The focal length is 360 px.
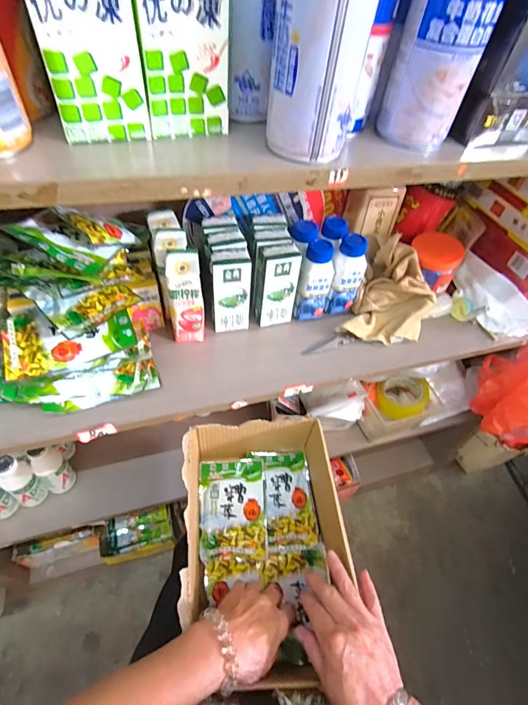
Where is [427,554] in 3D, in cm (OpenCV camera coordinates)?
(47.9, 59.2, 105.8)

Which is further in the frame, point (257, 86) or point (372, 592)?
point (372, 592)

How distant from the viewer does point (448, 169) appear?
318mm

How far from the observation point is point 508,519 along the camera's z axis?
1.225 m

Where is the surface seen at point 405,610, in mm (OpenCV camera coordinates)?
(383, 698, 978)

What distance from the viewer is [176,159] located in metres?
0.306

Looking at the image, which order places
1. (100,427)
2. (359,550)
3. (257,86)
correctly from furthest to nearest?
(359,550)
(100,427)
(257,86)

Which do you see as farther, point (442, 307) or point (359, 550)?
point (359, 550)

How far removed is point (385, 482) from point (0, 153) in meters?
1.238

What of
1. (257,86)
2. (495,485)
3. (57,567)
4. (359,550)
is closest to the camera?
(257,86)

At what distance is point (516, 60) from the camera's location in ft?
0.915

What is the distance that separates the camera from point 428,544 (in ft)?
3.524

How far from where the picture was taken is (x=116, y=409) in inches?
18.97

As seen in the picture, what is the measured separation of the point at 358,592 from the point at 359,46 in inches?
19.88

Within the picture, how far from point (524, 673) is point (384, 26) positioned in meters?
1.505

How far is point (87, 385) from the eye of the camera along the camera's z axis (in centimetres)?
46.5

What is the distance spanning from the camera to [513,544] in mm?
1178

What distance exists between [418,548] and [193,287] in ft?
3.435

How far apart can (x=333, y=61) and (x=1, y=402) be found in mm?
509

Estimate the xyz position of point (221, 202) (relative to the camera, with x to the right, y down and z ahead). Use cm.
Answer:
(-6.4, -22.8, 54.8)

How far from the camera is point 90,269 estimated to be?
42.8 cm

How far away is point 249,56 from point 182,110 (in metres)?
0.071
